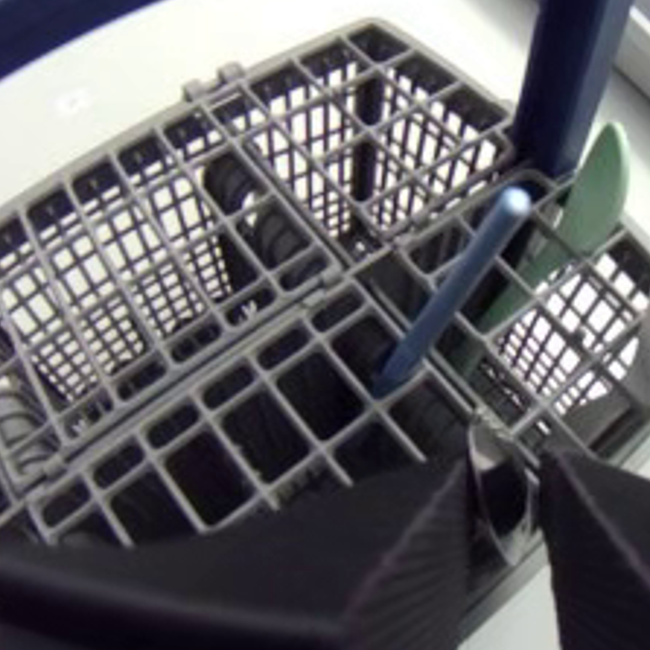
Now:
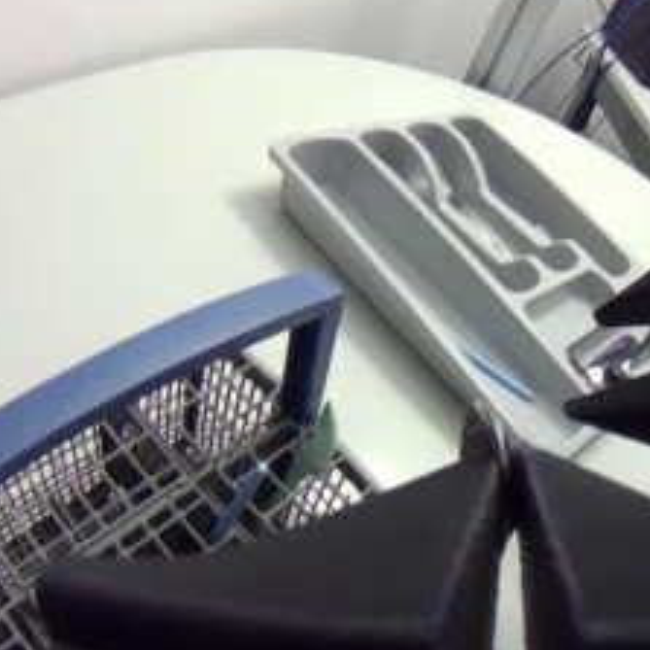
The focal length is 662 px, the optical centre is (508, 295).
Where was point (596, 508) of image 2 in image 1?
on the gripper
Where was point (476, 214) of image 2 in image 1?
out of view
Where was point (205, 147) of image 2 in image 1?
out of view
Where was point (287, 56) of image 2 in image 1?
out of view
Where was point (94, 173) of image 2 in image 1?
out of view
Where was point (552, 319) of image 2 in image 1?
out of view
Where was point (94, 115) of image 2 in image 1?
out of view
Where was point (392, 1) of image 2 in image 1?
out of view
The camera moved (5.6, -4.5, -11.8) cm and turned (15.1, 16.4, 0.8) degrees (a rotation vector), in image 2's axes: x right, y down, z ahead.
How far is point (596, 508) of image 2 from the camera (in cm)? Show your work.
In image 1: it moves with the camera, so can't triangulate
Depth ≈ 7.3 cm
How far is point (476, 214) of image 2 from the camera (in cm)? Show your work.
In image 1: out of view, so can't triangulate
Depth ≈ 68.5 cm
